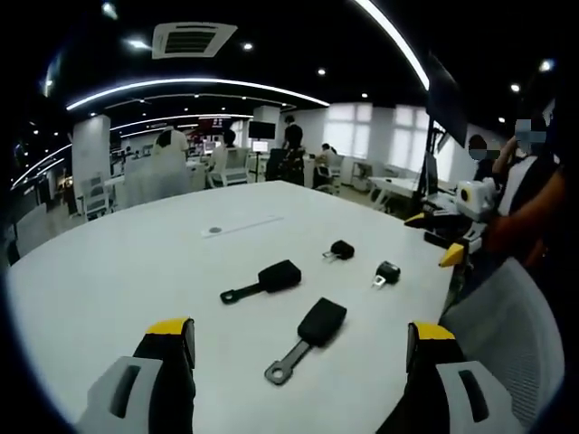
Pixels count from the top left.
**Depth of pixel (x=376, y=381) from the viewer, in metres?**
I'd estimate 0.19 metres.

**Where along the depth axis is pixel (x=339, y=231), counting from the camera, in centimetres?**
Looks like 62 centimetres.

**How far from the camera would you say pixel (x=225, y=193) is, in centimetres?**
Somewhere near 97 centimetres.

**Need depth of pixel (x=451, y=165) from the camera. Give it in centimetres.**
261 centimetres, roughly.

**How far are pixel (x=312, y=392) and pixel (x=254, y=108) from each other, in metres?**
It's about 6.84 metres.

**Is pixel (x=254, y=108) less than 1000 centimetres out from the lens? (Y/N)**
Y

